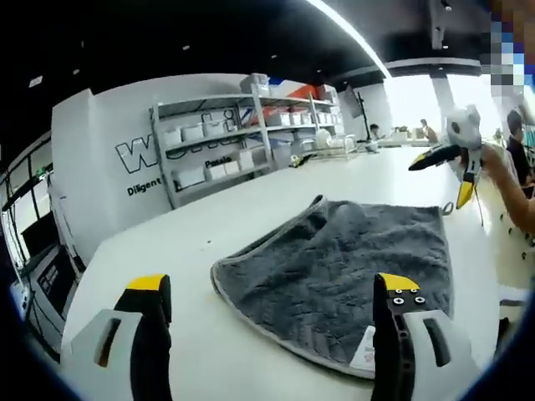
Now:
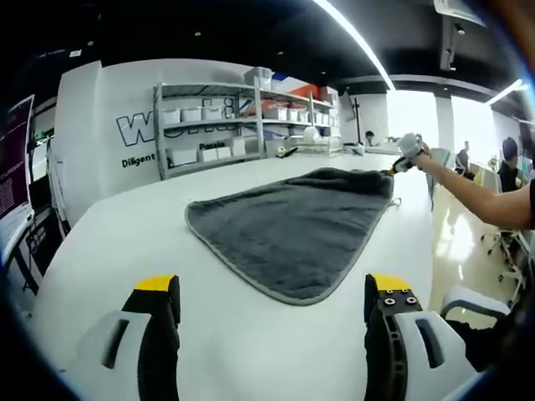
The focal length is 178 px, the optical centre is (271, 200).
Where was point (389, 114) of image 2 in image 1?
[390, 103]
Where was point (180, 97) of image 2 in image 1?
[178, 115]
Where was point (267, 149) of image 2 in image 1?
[275, 157]
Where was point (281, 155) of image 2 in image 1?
[295, 165]
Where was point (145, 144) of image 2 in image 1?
[148, 168]
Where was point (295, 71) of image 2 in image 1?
[290, 73]
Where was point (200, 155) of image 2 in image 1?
[207, 174]
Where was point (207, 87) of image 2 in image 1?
[205, 101]
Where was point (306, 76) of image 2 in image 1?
[302, 77]
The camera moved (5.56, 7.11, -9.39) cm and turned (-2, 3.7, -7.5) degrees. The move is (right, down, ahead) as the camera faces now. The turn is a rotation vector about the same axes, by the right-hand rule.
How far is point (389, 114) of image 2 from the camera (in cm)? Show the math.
In image 1: (390, 103)
Lens distortion: too large to triangulate
Depth by eye ≈ 431.9 cm
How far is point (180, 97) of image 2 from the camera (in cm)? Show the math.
In image 1: (178, 115)
Lens distortion: too large to triangulate
Depth by eye ≈ 215.8 cm
